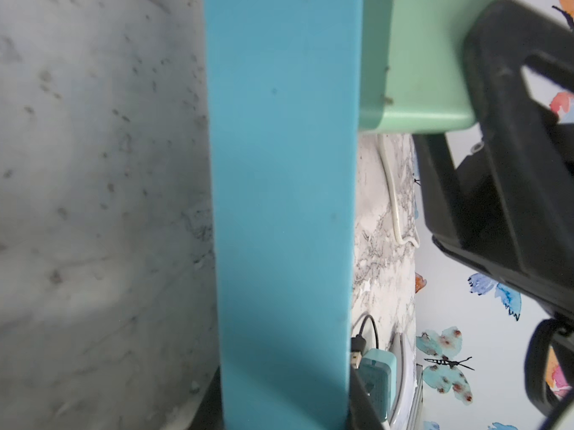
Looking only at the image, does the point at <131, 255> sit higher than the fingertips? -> Yes.
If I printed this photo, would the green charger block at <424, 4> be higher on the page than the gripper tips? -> Yes.
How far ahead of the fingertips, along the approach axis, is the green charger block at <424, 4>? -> 2.1 centimetres along the approach axis.
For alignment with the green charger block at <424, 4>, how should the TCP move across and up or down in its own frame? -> It's 3.5 centimetres right and 9.9 centimetres up.
